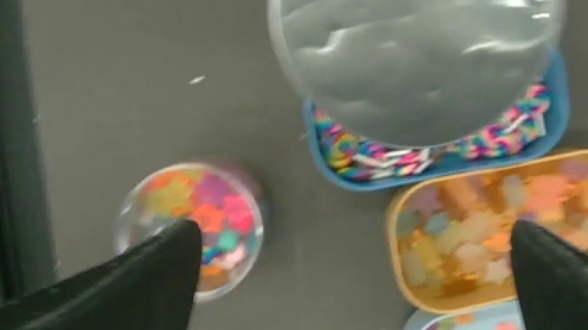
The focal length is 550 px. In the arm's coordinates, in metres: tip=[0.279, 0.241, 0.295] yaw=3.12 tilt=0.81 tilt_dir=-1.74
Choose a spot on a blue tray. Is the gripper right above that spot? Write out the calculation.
Blue tray: at (451, 164)
Going straight down, the gripper lands at: (304, 161)
Error right in the image ≈ 0.109 m
Error up in the image ≈ -0.001 m
Image right, in the arm's axes = (cos(yaw), sin(yaw)) = (cos(3.12), sin(3.12)) = (-1.000, 0.022)
Image up, in the arm's axes = (-sin(yaw), cos(yaw)) = (-0.022, -1.000)
Move = error right · image right + error up · image up = 0.109 · (-1.000, 0.022) + (-0.001) · (-0.022, -1.000) = (-0.109, 0.003) m
Target = tip + move = (0.279, 0.241) + (-0.109, 0.003) = (0.170, 0.244) m
Length of the move = √((-0.109)² + 0.003²) = 0.109 m
Lined up (within 0.02 m)? 0.109 ≥ 0.02, so no
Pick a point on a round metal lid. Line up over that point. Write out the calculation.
Round metal lid: at (415, 20)
Going straight down, the gripper lands at: (304, 161)
Error right in the image ≈ 0.019 m
Error up in the image ≈ 0.060 m
Image right, in the arm's axes = (cos(yaw), sin(yaw)) = (cos(3.12), sin(3.12)) = (-1.000, 0.022)
Image up, in the arm's axes = (-sin(yaw), cos(yaw)) = (-0.022, -1.000)
Move = error right · image right + error up · image up = 0.019 · (-1.000, 0.022) + 0.060 · (-0.022, -1.000) = (-0.020, -0.060) m
Target = tip + move = (0.279, 0.241) + (-0.020, -0.060) = (0.259, 0.181) m
Length of the move = √((-0.020)² + (-0.060)²) = 0.063 m
Lined up before moving (within 0.02 m)? 0.063 ≥ 0.02, so no
